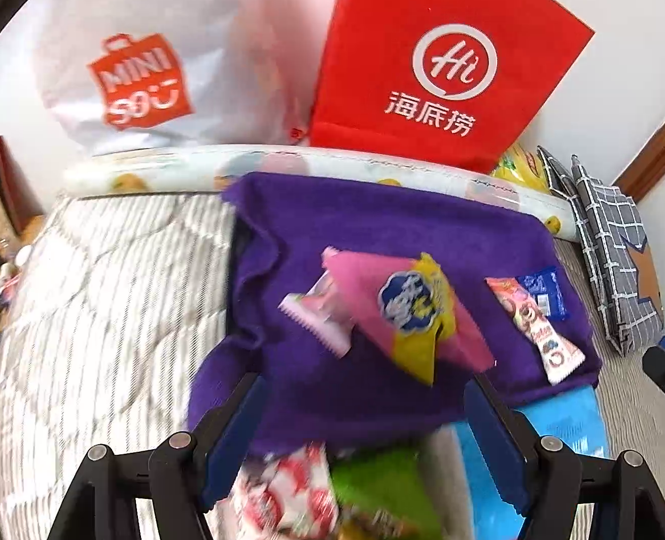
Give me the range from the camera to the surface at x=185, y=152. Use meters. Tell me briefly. In camera coordinates, the surface at x=185, y=152 has a depth of 0.244 m.
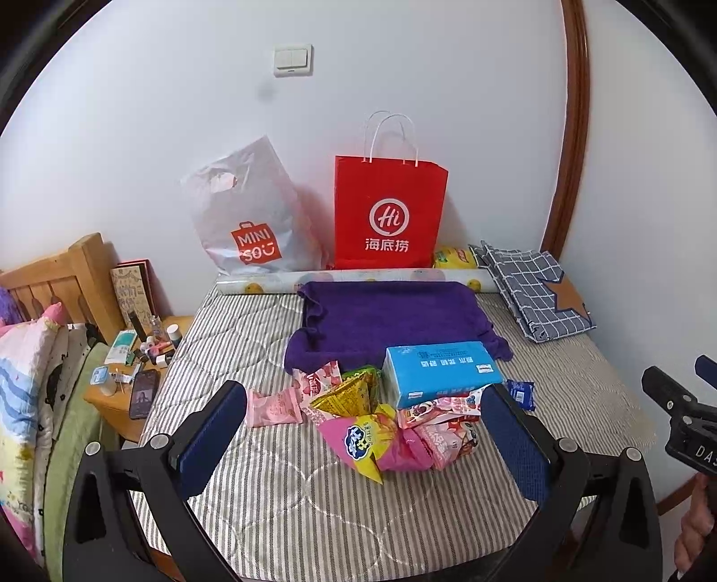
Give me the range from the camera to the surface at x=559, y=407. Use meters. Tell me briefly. In camera coordinates, the surface at x=559, y=407 has a depth of 0.353 m.
